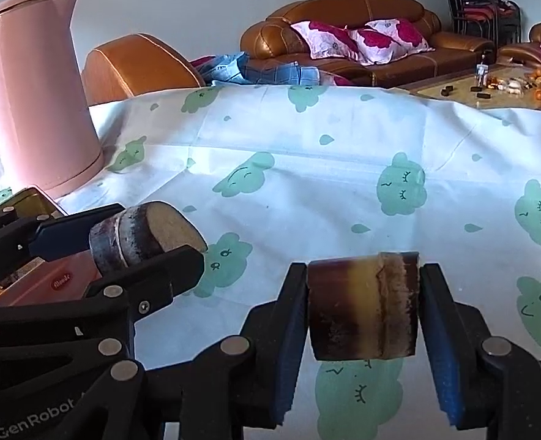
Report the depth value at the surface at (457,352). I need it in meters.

Maybe 0.07 m.

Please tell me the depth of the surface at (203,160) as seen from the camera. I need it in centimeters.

Roughly 39 cm.

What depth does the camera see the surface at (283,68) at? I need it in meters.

I'd say 1.57 m.

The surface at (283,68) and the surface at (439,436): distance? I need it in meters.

Best guess: 1.63 m.

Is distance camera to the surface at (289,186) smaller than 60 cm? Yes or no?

Yes

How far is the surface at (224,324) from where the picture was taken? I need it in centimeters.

Depth: 22 cm.

